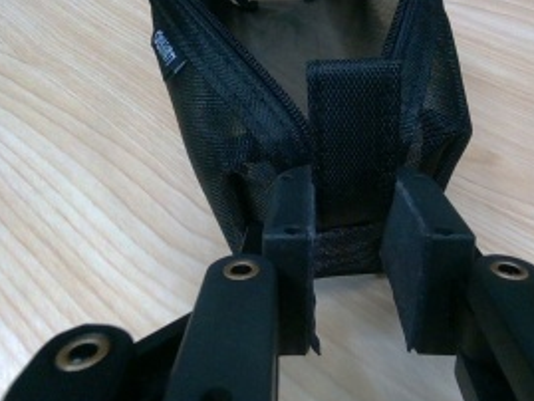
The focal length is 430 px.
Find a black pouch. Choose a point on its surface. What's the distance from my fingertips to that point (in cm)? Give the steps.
Where the fingertips would meet: pixel (341, 209), depth ≈ 11.2 cm
Black pouch: pixel (350, 92), depth ≈ 8.3 cm
Ahead = object depth − fingertip depth = 8.3 − 11.2 = -2.9 cm
Right of the fingertips ≈ 0.0 cm
Down from the fingertips ≈ -2.4 cm
Total distance = √(ahead² + right² + down²) = √((-2.9)² + 0.0² + (-2.4)²) = 3.8 cm
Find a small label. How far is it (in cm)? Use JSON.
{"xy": [171, 60], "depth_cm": 10.0}
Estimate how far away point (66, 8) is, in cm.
27.4
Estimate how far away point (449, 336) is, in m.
0.079
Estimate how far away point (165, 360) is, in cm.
6.7
